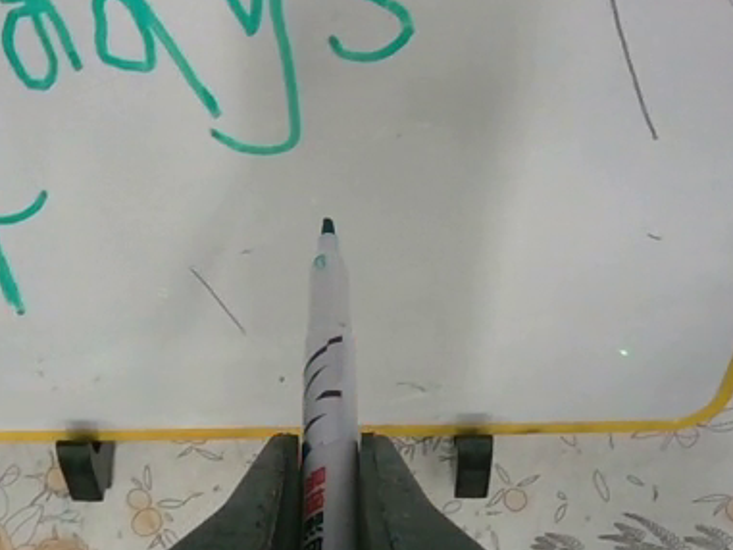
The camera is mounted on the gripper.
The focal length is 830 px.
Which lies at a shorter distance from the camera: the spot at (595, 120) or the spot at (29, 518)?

spot at (595, 120)

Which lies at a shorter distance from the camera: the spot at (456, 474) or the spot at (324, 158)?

spot at (324, 158)

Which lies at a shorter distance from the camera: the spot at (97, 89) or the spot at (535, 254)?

spot at (97, 89)

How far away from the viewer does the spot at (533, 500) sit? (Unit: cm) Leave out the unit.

33.2

